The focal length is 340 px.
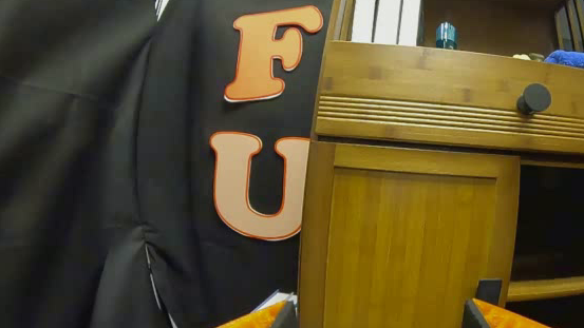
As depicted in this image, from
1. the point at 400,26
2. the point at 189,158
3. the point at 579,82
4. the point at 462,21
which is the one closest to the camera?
the point at 579,82

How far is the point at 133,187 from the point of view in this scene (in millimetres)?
915

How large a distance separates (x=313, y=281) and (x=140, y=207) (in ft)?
2.281

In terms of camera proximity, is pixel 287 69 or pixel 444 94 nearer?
pixel 444 94

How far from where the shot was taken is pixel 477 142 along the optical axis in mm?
373

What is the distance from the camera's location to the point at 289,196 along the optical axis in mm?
880

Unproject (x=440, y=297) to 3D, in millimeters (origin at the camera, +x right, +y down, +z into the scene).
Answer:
(181, 204, 378)

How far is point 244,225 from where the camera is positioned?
0.920 m

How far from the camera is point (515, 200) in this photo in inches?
14.22

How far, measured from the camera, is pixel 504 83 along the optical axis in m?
0.373

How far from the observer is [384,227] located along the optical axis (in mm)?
404

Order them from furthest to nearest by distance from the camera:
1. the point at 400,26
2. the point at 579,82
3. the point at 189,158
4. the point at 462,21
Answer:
the point at 189,158, the point at 462,21, the point at 400,26, the point at 579,82

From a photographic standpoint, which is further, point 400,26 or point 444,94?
point 400,26

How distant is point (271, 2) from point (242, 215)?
2.377ft

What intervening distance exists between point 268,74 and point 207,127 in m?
0.244

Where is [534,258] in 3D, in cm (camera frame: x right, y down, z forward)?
(50.0, 25.0, 56.0)

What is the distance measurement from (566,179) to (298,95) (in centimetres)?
72.2

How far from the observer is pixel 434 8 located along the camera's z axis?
0.774m

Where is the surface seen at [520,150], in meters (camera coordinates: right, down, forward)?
(0.293, -0.017, 0.364)

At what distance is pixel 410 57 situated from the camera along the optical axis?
0.414m

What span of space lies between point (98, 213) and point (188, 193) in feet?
0.946

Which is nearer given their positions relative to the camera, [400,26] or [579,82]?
[579,82]

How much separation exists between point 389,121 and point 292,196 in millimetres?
511
